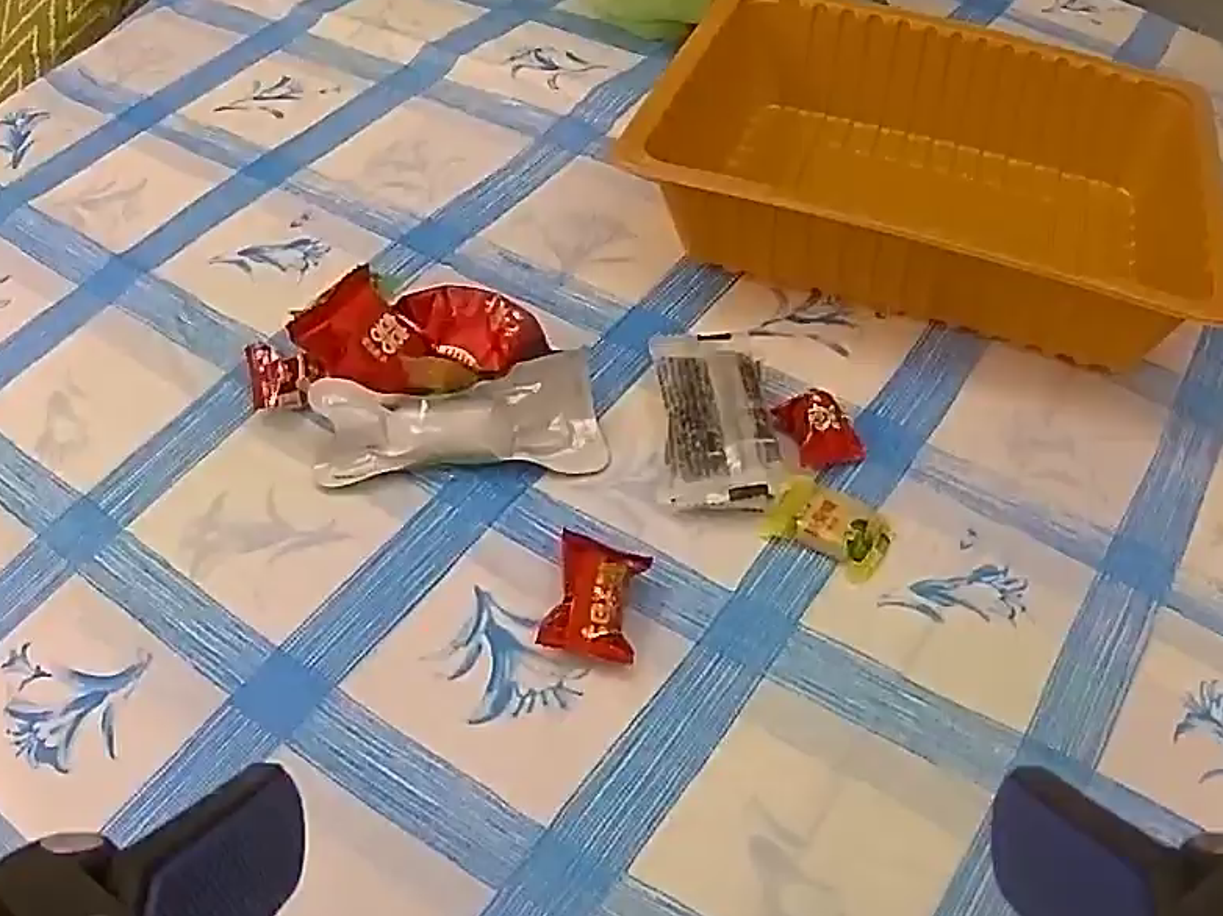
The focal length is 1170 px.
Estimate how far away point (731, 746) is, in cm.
38.0
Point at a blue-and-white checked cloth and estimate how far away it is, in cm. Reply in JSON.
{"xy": [835, 757], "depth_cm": 37.9}
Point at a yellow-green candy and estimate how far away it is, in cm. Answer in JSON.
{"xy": [826, 524], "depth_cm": 43.1}
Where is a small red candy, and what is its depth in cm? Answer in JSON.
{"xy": [818, 427], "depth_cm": 45.8}
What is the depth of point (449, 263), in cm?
54.2
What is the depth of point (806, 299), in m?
0.53
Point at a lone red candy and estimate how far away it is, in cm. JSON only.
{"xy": [593, 601], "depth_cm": 39.9}
